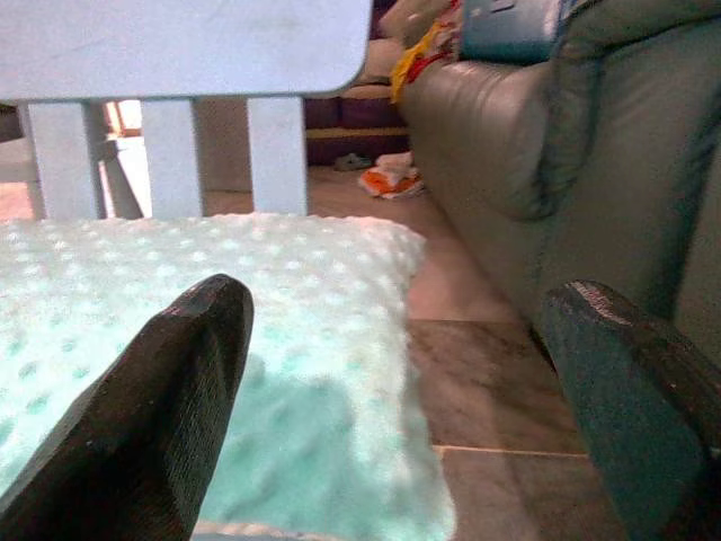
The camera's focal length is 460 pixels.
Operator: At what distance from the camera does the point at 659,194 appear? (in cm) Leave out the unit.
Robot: 45.6
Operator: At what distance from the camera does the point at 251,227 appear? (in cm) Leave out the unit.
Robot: 33.2
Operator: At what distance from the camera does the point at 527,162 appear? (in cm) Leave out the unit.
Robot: 64.7
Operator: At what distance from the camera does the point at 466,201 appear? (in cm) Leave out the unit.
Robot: 91.5
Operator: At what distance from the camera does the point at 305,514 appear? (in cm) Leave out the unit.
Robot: 17.8
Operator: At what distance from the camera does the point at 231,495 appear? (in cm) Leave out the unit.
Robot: 18.2
